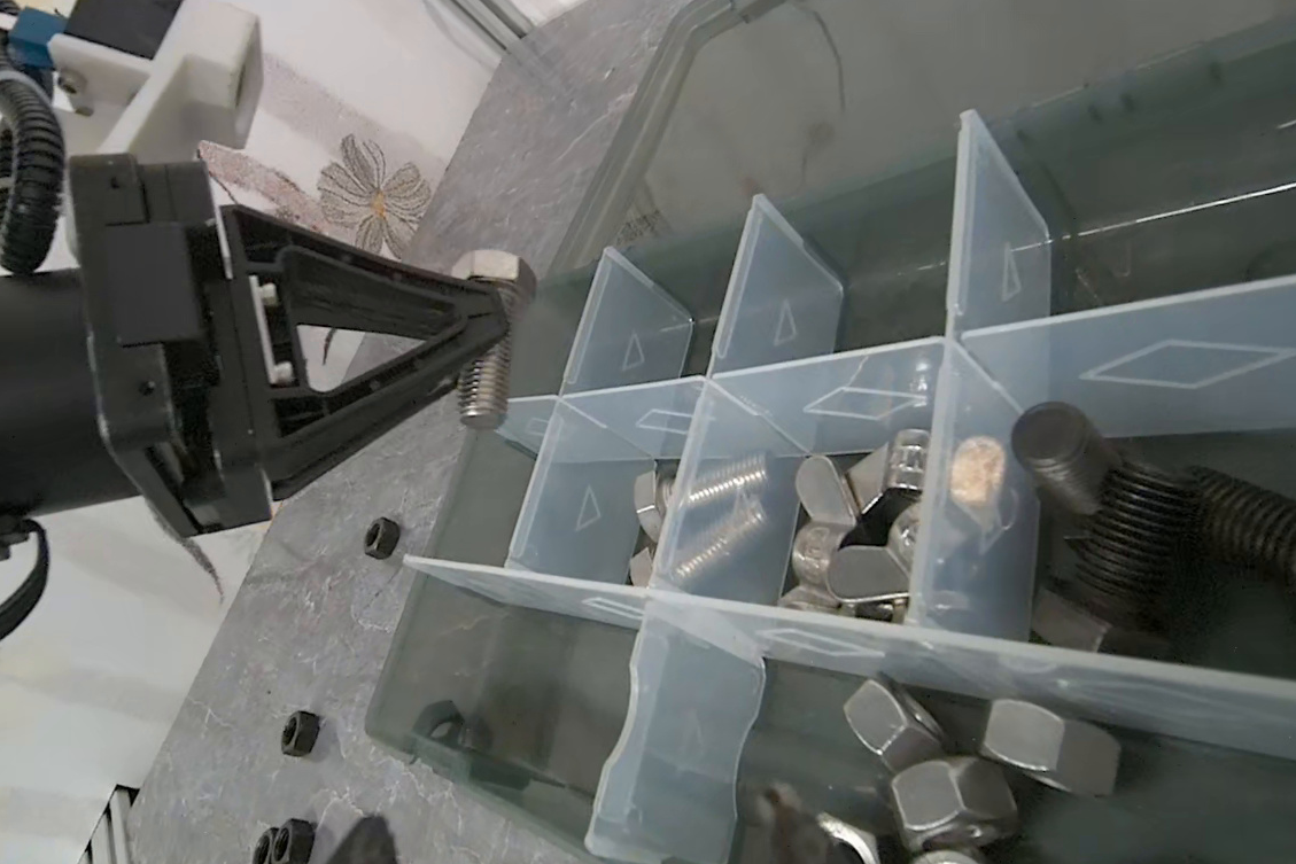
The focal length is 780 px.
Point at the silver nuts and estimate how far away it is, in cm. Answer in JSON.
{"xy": [986, 791], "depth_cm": 16.7}
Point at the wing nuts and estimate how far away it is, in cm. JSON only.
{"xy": [855, 537], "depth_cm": 22.1}
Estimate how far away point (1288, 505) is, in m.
0.149
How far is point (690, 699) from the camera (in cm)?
21.7
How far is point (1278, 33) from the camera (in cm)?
16.2
